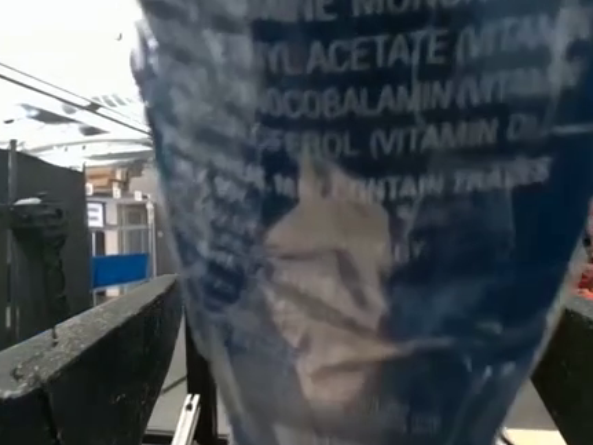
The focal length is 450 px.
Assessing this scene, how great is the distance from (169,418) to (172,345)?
738mm

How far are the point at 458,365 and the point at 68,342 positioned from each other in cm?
6.2

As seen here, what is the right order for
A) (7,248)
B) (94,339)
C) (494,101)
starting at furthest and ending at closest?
(7,248) > (94,339) > (494,101)

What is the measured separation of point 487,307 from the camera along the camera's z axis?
0.215ft

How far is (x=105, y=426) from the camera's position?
0.241ft

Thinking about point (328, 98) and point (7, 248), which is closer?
point (328, 98)

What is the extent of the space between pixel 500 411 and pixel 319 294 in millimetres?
42

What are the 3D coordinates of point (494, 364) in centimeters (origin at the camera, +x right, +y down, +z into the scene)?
(3.2, 2.3, 7.1)

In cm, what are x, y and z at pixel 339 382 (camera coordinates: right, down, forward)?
(0.7, 2.6, 7.3)

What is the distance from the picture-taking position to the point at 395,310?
0.07 m

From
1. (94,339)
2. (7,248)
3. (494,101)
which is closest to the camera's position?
(494,101)

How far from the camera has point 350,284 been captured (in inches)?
2.48

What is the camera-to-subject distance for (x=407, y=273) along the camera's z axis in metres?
0.06

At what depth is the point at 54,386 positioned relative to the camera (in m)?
0.06

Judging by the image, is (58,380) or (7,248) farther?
(7,248)

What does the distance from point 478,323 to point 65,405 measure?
61mm

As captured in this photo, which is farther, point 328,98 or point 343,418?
point 343,418

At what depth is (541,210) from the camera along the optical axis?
5.7 cm

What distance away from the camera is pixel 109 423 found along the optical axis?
7.5cm

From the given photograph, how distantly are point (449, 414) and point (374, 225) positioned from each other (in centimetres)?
4.1

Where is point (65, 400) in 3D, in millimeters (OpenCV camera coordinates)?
(-33, 25, 63)

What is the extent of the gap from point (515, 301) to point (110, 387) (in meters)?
0.07

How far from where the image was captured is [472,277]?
0.06 m
